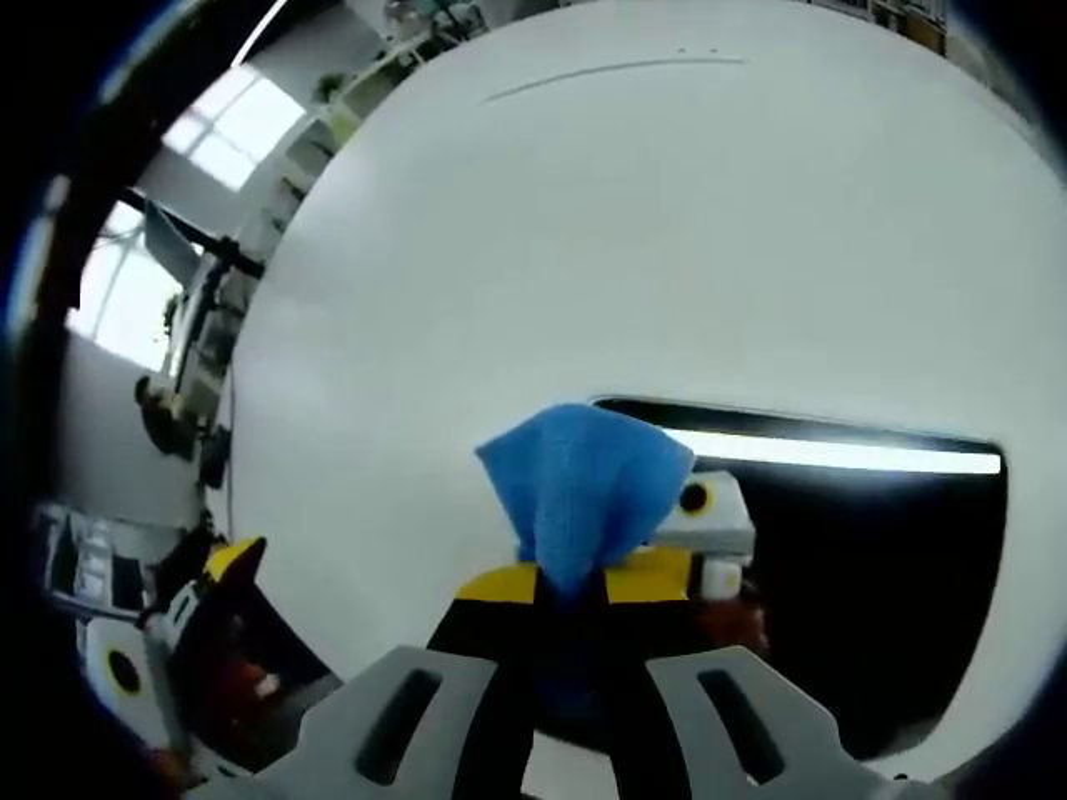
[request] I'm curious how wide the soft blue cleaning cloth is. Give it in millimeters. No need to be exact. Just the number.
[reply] 58
